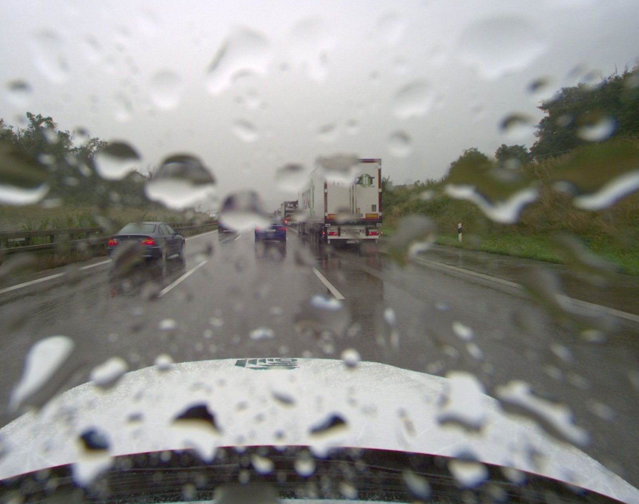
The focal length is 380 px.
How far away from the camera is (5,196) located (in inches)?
2085

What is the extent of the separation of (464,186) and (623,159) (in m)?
14.0

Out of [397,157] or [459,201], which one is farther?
[459,201]

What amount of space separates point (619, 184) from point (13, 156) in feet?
286

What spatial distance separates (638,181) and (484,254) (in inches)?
255

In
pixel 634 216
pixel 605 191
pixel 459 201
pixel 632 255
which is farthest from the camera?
pixel 459 201

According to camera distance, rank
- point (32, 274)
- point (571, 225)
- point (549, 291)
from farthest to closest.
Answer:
point (571, 225), point (32, 274), point (549, 291)

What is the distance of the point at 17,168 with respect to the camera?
2612 inches

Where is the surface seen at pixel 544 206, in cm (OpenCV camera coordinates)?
(1030, -223, 1962)

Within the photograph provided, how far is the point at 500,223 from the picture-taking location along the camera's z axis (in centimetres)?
2206

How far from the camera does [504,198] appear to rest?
25.4 m

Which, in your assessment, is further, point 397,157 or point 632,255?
point 397,157

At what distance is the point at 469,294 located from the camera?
25.1ft

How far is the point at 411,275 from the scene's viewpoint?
55.5ft

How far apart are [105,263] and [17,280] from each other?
3627 millimetres

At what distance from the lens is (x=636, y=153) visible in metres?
19.7

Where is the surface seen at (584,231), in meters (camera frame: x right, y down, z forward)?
(10.22, -0.90, 16.89)

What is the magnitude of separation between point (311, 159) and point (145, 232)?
27.4 ft

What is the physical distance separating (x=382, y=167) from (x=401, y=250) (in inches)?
144

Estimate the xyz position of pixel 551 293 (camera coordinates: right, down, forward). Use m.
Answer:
(4.23, 0.71, 8.04)

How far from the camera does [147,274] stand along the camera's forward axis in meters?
11.1

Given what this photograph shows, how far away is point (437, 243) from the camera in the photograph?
20.7 m
